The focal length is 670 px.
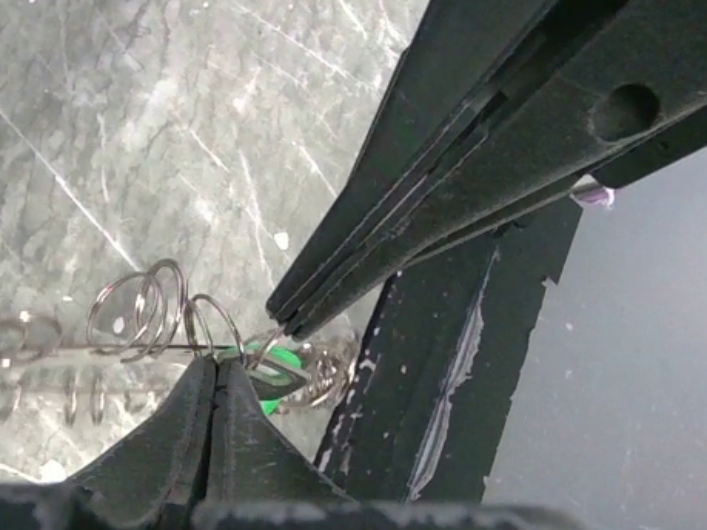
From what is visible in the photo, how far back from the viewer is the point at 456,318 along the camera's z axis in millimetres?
441

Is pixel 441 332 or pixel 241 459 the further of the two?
pixel 441 332

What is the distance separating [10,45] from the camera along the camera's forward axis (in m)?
0.31

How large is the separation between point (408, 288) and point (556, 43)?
32.0 centimetres

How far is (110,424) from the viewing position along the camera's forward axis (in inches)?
12.31

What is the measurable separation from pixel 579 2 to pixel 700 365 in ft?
1.78

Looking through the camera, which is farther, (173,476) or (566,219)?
(566,219)

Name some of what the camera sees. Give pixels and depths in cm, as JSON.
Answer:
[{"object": "coil", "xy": [137, 311], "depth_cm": 32.9}]

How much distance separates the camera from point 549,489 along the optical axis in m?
0.46

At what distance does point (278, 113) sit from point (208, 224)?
0.08 m

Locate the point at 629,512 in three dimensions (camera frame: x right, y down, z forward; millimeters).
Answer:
(196, 179, 505)

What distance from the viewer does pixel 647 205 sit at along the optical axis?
0.56 m

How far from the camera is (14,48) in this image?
1.027 feet

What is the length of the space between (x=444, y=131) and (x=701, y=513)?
54.6cm

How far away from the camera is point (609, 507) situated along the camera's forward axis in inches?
19.47

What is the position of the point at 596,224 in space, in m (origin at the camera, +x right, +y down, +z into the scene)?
(0.177, -0.029, 0.528)

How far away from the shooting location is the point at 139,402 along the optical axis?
322 millimetres
